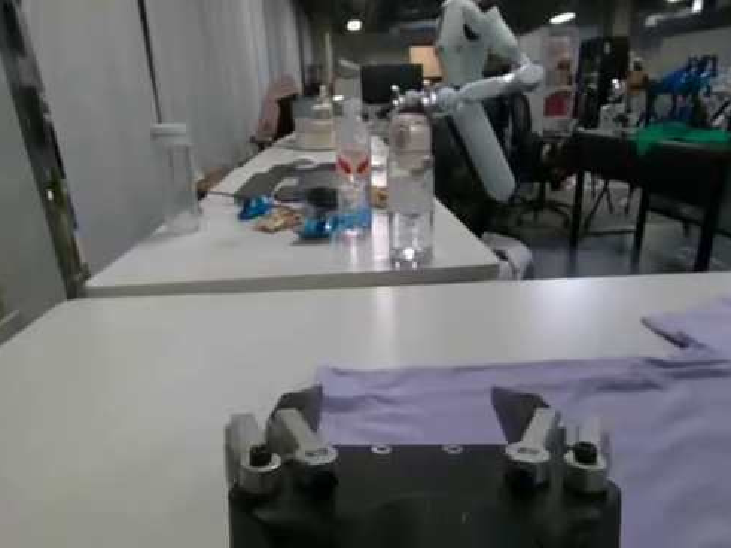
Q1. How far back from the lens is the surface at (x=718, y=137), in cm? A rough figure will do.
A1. About 228 cm.

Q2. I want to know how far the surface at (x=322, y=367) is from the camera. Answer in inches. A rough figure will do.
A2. About 18 in.

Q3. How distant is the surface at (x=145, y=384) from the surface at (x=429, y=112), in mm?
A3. About 1764 mm.

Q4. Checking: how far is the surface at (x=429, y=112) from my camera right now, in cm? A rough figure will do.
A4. About 197 cm.

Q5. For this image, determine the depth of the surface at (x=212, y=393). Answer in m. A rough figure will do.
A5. About 0.42 m.

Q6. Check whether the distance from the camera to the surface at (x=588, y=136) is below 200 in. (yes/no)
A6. Yes.

